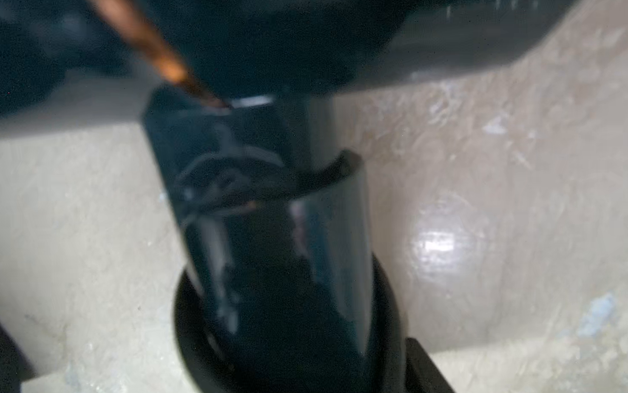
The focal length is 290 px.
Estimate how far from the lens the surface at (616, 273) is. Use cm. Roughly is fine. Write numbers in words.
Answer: nine centimetres
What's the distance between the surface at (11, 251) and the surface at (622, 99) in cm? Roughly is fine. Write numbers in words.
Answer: nineteen centimetres
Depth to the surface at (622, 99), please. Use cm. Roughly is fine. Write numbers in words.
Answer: seven centimetres
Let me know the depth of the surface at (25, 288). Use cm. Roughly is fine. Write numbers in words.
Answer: eleven centimetres
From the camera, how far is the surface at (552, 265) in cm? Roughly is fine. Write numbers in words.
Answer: nine centimetres
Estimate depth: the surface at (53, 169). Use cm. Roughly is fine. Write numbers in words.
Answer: nine centimetres
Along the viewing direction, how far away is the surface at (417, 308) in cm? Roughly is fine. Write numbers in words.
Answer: ten centimetres
